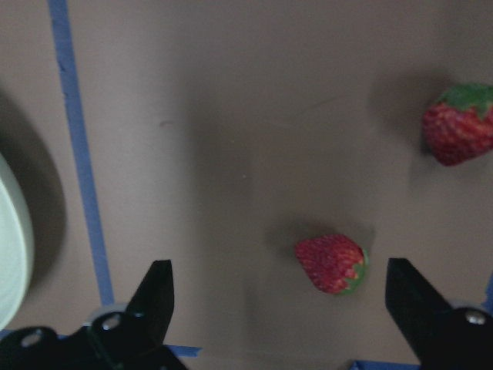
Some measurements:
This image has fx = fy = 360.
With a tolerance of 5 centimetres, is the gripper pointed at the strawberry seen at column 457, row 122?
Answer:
no
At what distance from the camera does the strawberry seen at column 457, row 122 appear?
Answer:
approx. 14.6 centimetres
